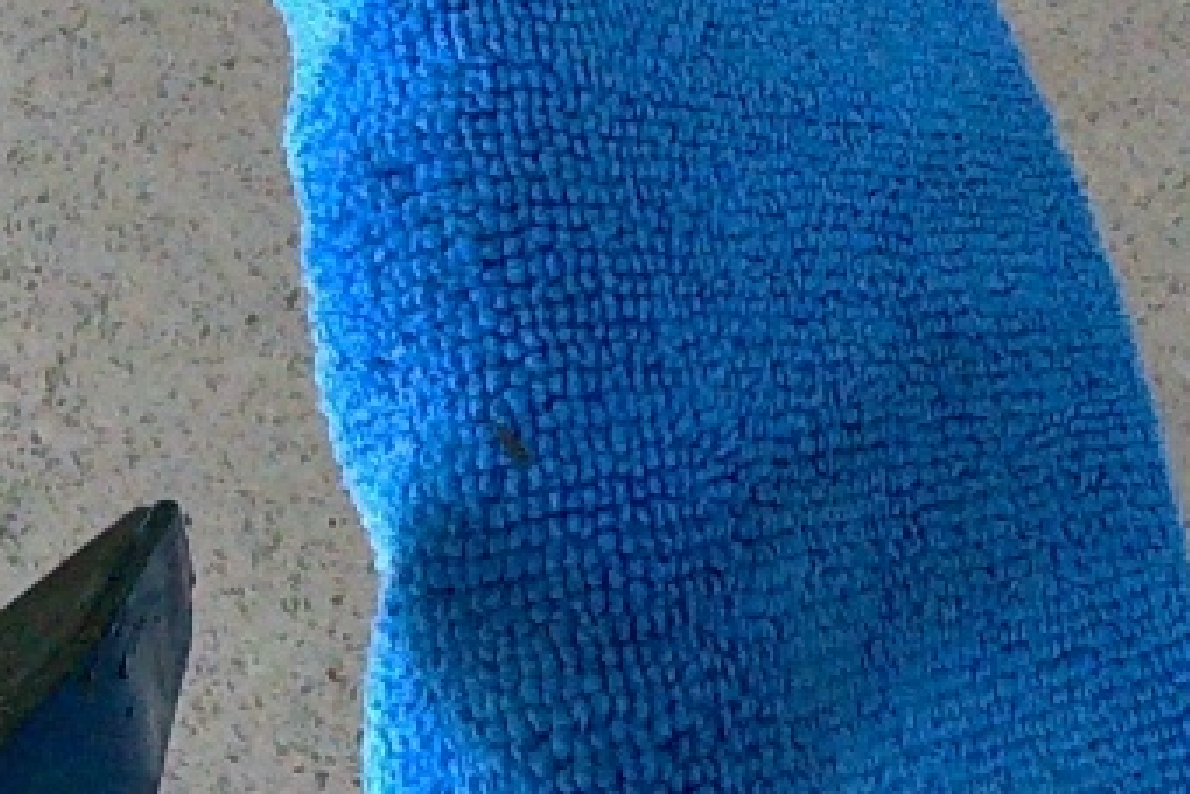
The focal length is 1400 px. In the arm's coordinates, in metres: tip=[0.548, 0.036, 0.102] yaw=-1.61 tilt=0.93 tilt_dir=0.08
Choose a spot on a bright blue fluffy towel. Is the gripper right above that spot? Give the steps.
Bright blue fluffy towel: pixel (799, 750)
Where the gripper would land: (734, 568)
Offset right in the picture ≈ 0.003 m
Offset up in the picture ≈ -0.012 m
Picture right, in the arm's axes = (cos(yaw), sin(yaw)) = (cos(-1.61), sin(-1.61)) = (-0.039, -0.999)
Picture up, in the arm's axes = (-sin(yaw), cos(yaw)) = (0.999, -0.039)
Move = offset right × picture right + offset up × picture up = 0.003 × (-0.039, -0.999) + (-0.012) × (0.999, -0.039) = (-0.012, -0.003) m
Target = tip + move = (0.548, 0.036) + (-0.012, -0.003) = (0.536, 0.033) m
Length of the move = √((-0.012)² + (-0.003)²) = 0.012 m
Lined up (within 0.02 m)? 0.012 < 0.02, so yes
